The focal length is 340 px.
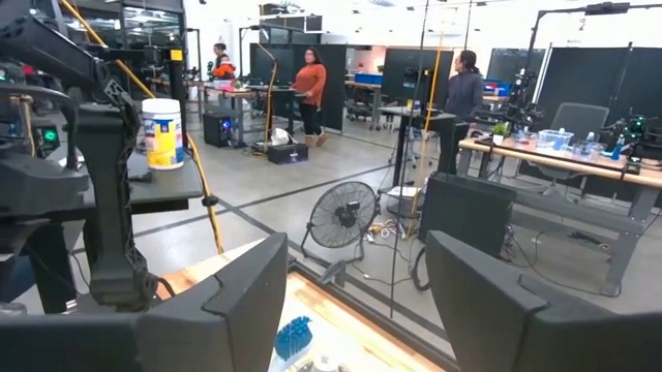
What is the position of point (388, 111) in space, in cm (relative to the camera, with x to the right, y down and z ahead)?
(58.8, -75.3, 326.1)

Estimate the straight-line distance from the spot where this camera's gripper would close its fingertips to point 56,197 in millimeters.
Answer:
357

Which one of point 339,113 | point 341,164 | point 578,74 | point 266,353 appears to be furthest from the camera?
point 339,113

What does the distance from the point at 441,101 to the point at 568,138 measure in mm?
961

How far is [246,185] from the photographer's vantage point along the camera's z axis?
152.35 inches

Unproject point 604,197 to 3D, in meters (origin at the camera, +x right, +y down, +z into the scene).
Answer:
(2.415, 0.083, 2.892)

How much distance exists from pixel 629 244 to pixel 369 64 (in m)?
4.31

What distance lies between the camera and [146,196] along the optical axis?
886mm

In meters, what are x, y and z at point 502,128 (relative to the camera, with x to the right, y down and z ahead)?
(1.426, -0.489, 2.726)

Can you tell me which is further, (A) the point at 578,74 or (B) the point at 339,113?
(B) the point at 339,113

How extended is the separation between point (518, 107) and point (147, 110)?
289.1 centimetres

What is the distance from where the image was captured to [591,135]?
246.5 centimetres

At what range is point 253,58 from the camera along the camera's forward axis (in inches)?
204.76

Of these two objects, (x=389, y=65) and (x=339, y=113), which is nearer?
(x=389, y=65)

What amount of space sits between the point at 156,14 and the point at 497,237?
18.049 ft

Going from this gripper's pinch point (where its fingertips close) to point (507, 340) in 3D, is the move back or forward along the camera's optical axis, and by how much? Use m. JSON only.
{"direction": "back", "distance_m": 0.043}

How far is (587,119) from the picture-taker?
2.78 m

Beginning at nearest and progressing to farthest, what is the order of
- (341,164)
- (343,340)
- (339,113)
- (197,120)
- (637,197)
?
(343,340), (637,197), (341,164), (339,113), (197,120)

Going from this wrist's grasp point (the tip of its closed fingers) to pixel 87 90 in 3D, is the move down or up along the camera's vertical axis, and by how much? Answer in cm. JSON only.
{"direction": "up", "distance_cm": 15.2}

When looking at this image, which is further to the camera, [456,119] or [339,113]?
[339,113]

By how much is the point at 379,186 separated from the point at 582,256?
2056 mm

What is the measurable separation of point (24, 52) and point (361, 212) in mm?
2239

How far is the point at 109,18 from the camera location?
4.86 metres

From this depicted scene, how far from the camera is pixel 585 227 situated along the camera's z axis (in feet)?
9.01

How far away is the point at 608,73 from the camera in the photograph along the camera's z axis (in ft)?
10.24

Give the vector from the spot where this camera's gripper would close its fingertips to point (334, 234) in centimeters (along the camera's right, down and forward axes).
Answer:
(3.7, 31.3, 232.2)

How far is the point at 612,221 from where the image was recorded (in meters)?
2.20
